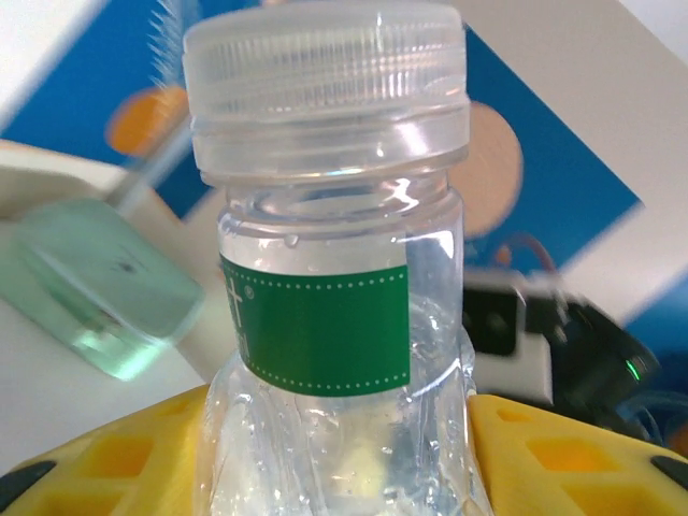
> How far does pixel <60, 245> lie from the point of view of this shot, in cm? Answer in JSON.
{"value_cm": 56.0}
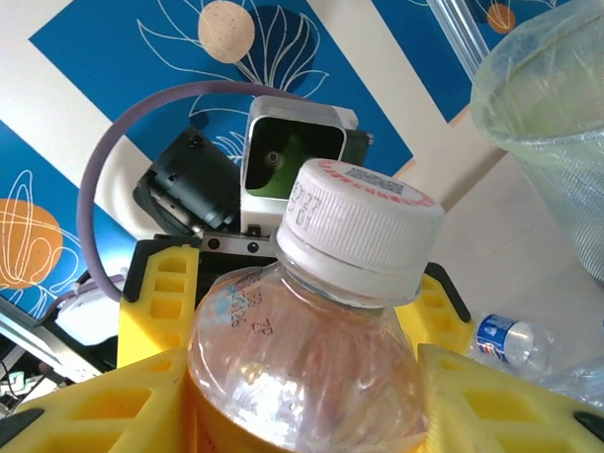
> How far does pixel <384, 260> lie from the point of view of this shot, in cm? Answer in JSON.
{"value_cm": 6.6}
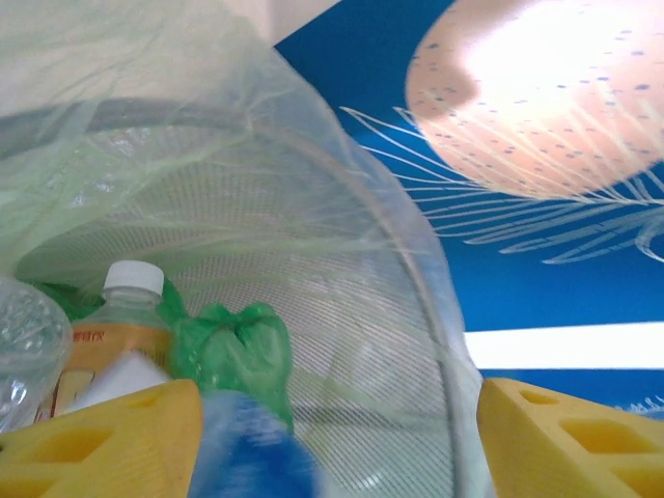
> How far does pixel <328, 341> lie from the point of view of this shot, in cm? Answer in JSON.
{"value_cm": 24.3}
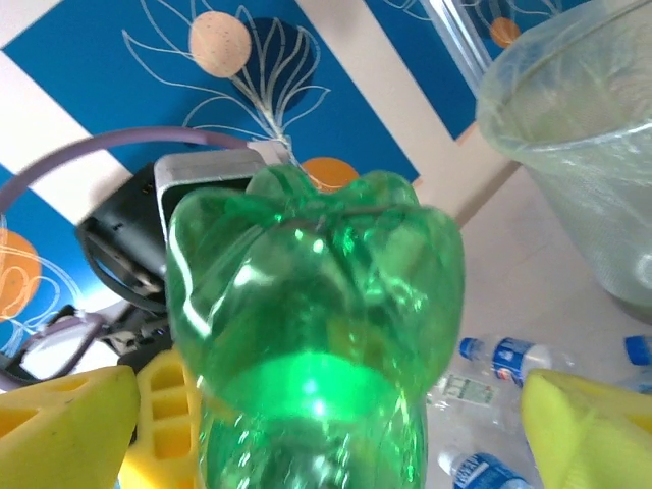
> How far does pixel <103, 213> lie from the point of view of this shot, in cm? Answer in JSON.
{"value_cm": 21.2}
